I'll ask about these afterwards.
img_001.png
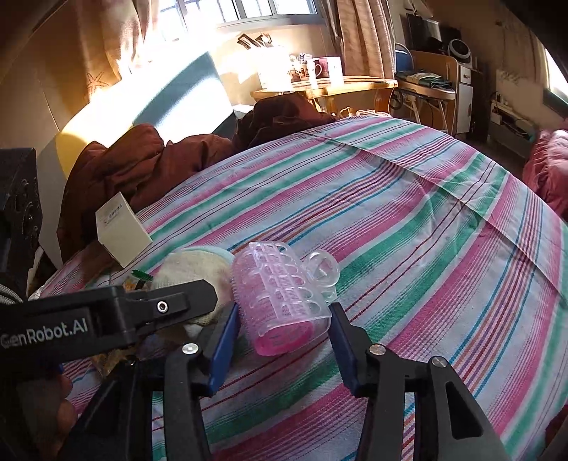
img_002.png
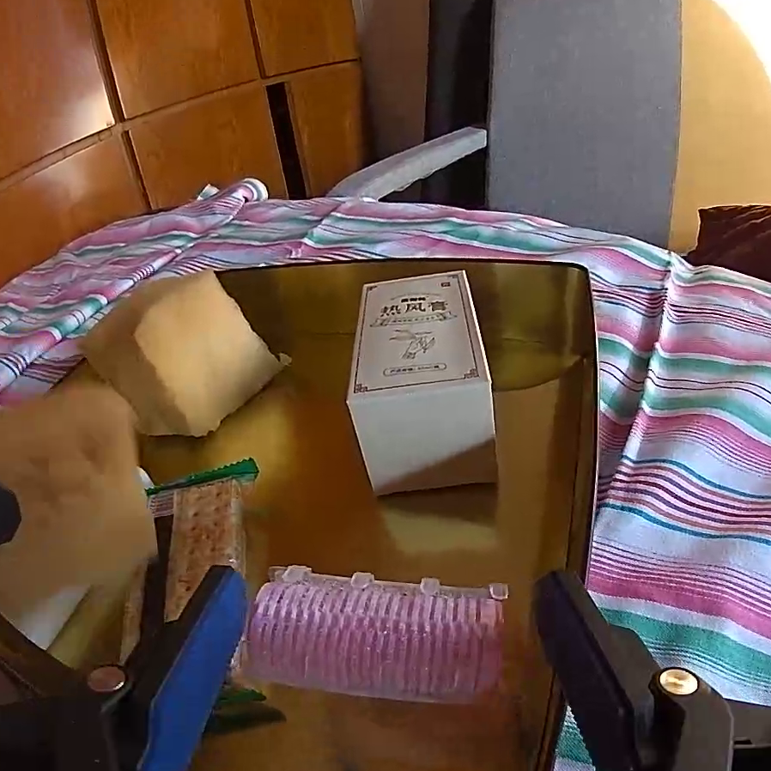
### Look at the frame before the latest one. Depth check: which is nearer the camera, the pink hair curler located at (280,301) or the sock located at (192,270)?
That would be the pink hair curler.

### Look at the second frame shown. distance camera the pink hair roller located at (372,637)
Looks like 11.2cm.

